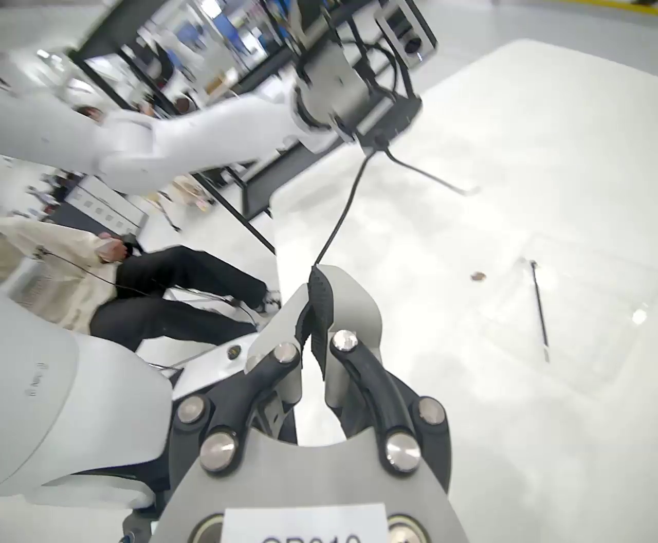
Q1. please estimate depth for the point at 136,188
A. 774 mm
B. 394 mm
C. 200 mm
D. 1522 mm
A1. B

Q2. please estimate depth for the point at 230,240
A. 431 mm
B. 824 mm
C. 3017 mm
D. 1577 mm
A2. D

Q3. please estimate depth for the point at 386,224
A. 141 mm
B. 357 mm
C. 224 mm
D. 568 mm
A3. B

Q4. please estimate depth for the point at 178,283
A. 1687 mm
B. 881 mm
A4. B

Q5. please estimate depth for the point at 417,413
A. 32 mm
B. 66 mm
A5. B

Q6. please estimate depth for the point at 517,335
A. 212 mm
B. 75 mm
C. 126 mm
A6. A

